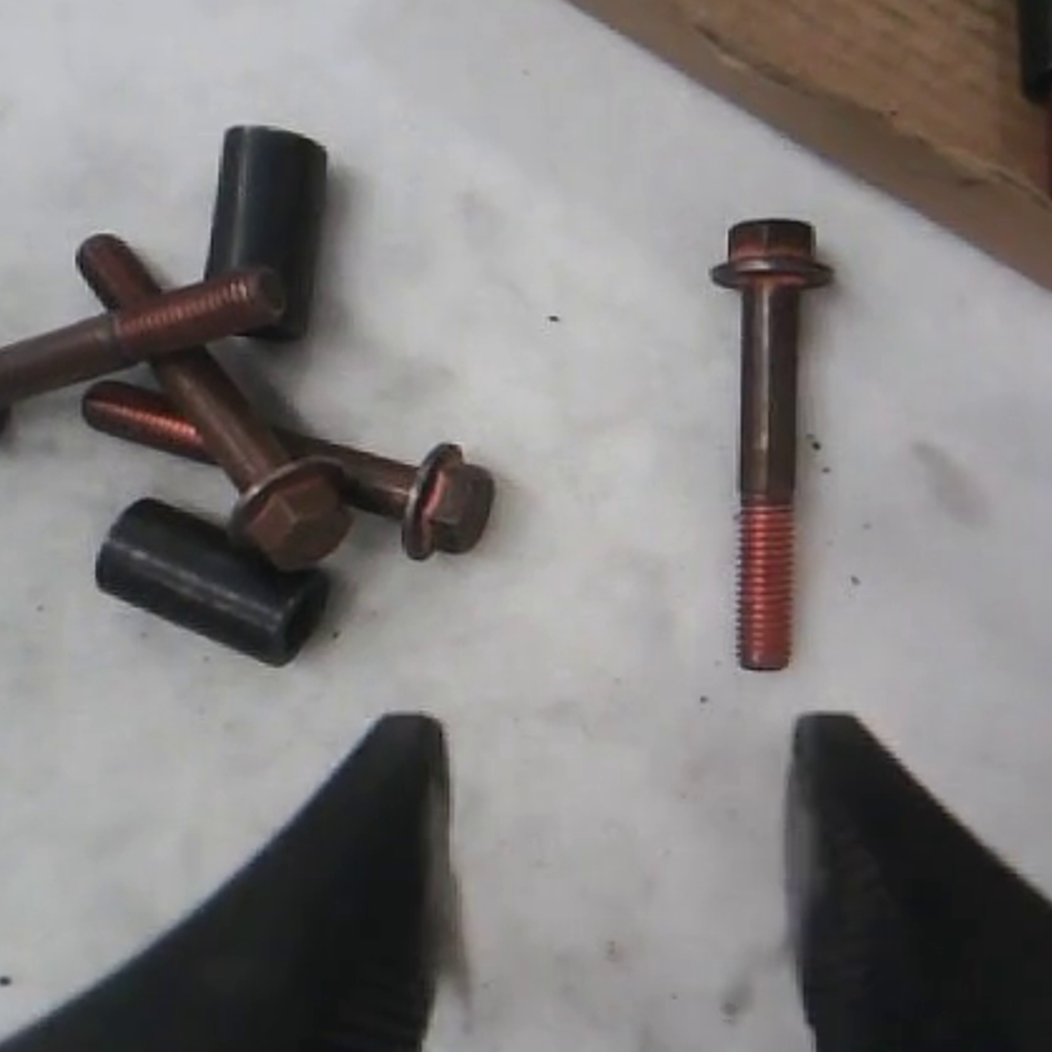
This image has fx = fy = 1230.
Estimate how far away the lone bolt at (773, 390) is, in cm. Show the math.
Physical size ~ 7.4 cm
Edges: (773, 219), (773, 669)
Apparent size = 669 - 219 = 450 px
Distance = focal length * physical size / apparent size = 1230 * 7.4 / 450 = 20.2 cm
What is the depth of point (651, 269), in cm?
21.7
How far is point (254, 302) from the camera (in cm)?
19.5
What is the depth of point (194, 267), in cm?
22.4
